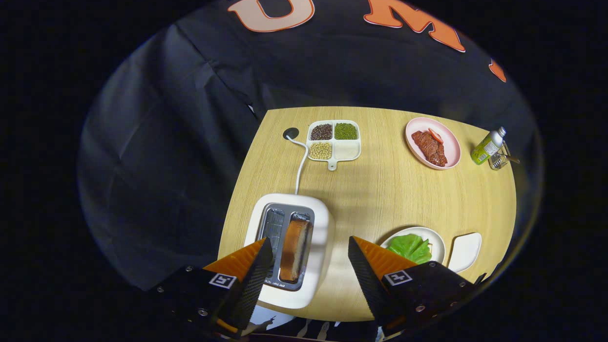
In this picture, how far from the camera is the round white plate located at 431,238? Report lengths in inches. 10.2 inches, roughly.
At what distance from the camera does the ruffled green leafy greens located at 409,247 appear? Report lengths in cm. 26.3 centimeters or so.
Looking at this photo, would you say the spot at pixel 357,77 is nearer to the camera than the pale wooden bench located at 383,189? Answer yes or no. No.
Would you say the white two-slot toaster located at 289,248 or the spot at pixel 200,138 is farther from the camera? The spot at pixel 200,138, it's more distant.
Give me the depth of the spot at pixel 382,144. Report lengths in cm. It's about 45.1 centimeters away.
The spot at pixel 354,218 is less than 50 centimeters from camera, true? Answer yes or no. Yes.
